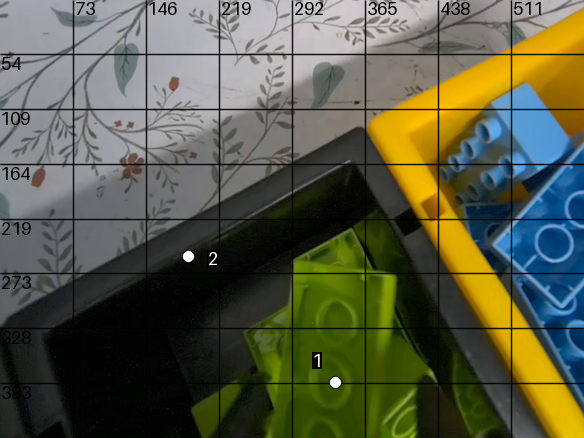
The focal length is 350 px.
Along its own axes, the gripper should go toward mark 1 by 0.0 cm left and 0.7 cm up.
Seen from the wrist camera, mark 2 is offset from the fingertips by 4.5 cm left.
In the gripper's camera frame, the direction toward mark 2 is up.
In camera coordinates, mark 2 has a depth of 10.8 cm.
